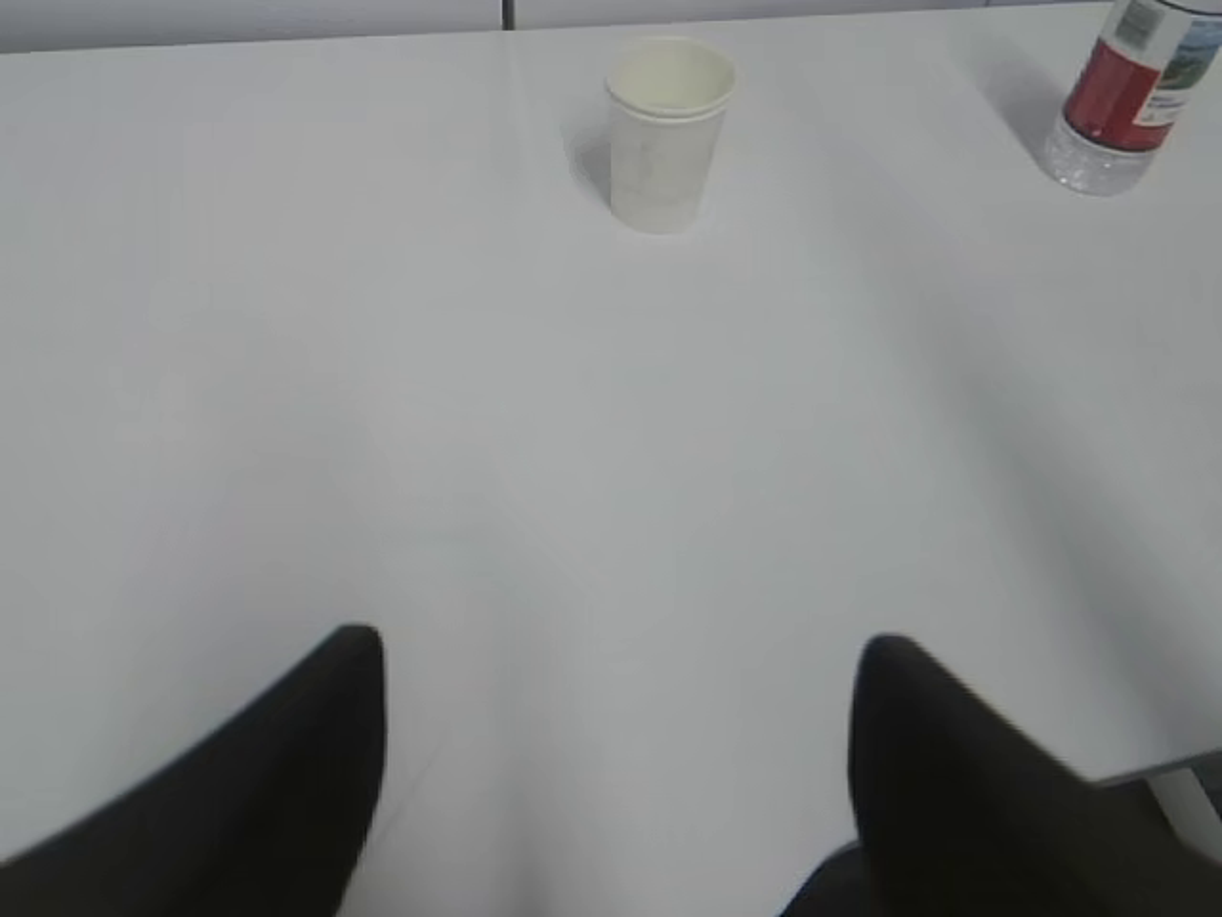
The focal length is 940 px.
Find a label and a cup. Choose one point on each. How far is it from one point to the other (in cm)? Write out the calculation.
Label: at (1156, 48), depth ≈ 50.2 cm
Cup: at (673, 85), depth ≈ 52.7 cm
Difference across the image ≈ 25.4 cm
Depth difference = 52.7 − 50.2 = 2.5 cm
Distance = √(difference across the image² + depth difference²) = √(25.4² + 2.5²) = 25.5 cm
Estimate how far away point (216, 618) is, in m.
0.370
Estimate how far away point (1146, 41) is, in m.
0.503
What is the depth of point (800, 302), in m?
0.505
